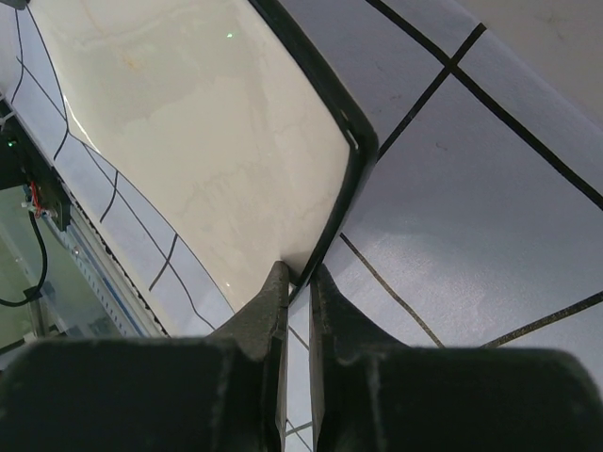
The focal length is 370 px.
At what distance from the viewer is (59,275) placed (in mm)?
610

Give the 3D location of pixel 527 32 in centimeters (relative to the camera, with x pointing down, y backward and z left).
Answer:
(-5.4, -10.1, -6.2)

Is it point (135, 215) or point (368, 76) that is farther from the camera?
point (135, 215)

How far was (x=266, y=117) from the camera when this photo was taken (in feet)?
0.521

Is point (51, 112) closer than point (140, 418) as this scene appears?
No

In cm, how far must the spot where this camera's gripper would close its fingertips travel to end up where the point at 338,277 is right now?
3.8

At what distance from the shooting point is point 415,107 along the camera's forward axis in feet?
0.417

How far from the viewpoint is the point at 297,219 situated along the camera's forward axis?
0.167 metres

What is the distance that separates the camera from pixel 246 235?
206 mm

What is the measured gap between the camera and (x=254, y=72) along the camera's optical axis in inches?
6.04

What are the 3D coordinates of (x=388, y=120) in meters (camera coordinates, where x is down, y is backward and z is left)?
(-0.039, -0.135, -0.031)

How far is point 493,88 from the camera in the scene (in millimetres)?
111

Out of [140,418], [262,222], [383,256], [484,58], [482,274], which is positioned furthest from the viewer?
[262,222]

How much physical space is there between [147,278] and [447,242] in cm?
29.7

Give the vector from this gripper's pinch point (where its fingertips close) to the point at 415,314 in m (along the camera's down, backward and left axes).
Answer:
(0.021, -0.009, -0.050)

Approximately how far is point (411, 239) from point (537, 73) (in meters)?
0.069

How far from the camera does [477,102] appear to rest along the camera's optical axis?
11.5 cm

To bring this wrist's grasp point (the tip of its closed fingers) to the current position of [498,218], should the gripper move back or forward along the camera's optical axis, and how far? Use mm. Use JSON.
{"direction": "back", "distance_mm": 26}

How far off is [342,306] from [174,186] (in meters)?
0.182

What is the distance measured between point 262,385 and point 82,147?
0.358 m

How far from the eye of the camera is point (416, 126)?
0.424ft

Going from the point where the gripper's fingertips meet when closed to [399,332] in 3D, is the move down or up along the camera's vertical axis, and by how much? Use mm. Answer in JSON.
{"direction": "down", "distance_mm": 32}

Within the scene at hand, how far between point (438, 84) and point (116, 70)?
21.1 centimetres

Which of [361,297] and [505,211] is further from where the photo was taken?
[361,297]

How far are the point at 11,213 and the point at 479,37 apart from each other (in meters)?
0.852

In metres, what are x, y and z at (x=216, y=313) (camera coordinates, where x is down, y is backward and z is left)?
(0.066, -0.279, 0.067)

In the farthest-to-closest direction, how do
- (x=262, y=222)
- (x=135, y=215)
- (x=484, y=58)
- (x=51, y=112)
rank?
1. (x=51, y=112)
2. (x=135, y=215)
3. (x=262, y=222)
4. (x=484, y=58)
